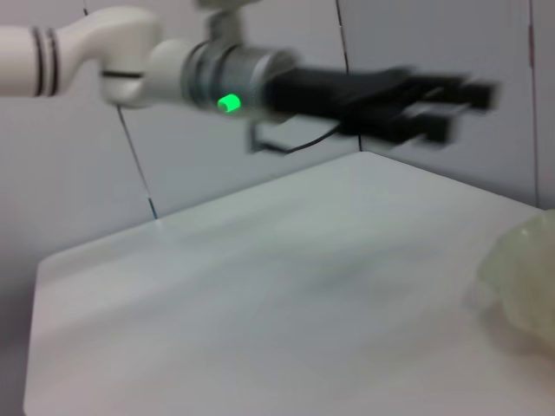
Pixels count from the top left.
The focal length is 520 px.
Q1. Which lies at a shorter distance from the camera: the surface at (484,255) or the surface at (335,213)?
A1. the surface at (484,255)

Q2. Depth to the surface at (107,152), please.
A2. ~84.4 cm

Q3. Estimate the distance from the camera to the surface at (308,121).
A3. ~94.4 cm

